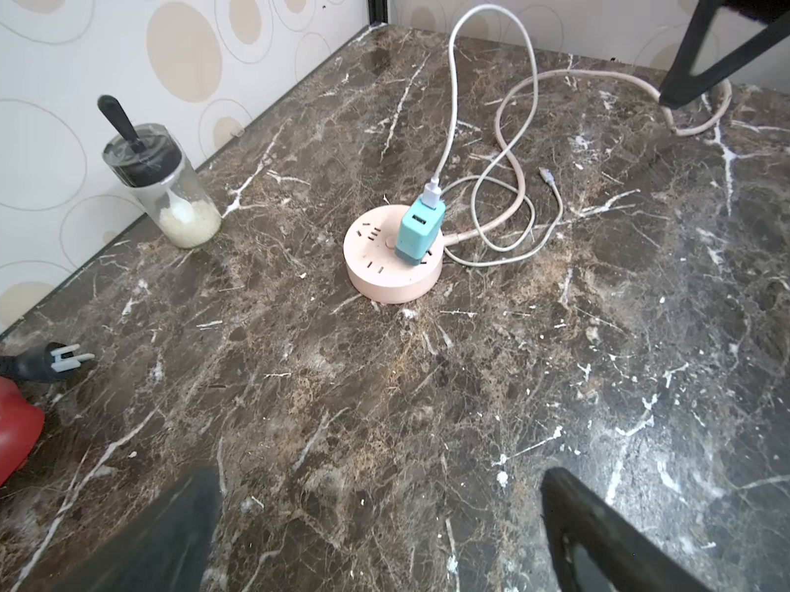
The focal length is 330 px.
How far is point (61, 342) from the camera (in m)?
0.342
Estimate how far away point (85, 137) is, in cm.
39.0
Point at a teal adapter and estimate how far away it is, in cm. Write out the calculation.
Position in the image: (422, 220)
Opposite edges: (400, 258), (439, 195)
Span in the image = sqrt((439 - 400)**2 + (258 - 195)**2) = 74 px
Physical span ~ 6.2 cm
Depth = focal length * physical span / span in the image = 330 * 6.2 / 74 = 27.6 cm
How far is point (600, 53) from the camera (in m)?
0.560
